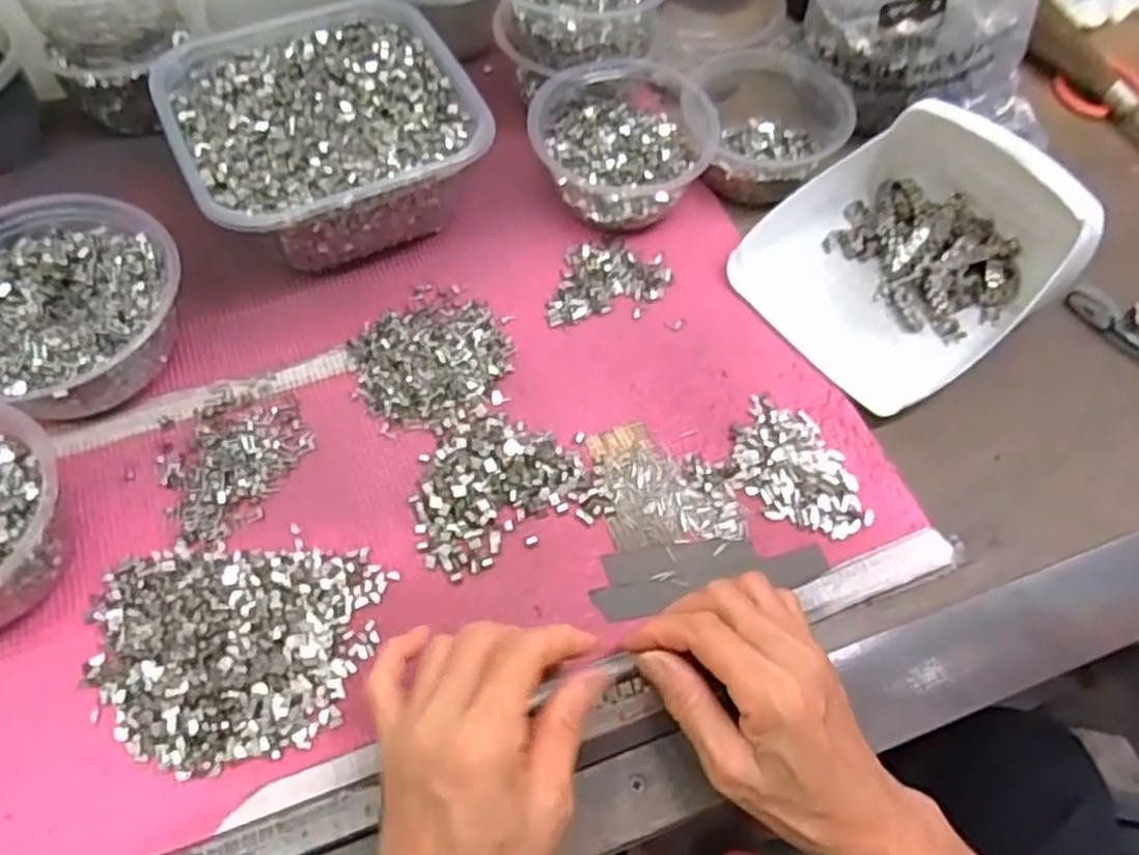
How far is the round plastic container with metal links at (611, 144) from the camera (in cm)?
51.5
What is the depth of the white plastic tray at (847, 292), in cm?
47.5
